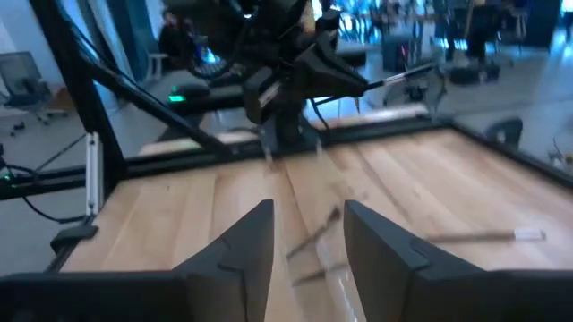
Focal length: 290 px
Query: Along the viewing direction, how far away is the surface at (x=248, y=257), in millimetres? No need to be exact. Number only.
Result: 63
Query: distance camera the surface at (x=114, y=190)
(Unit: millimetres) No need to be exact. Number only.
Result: 556
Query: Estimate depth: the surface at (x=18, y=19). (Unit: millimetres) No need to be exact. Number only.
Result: 4028
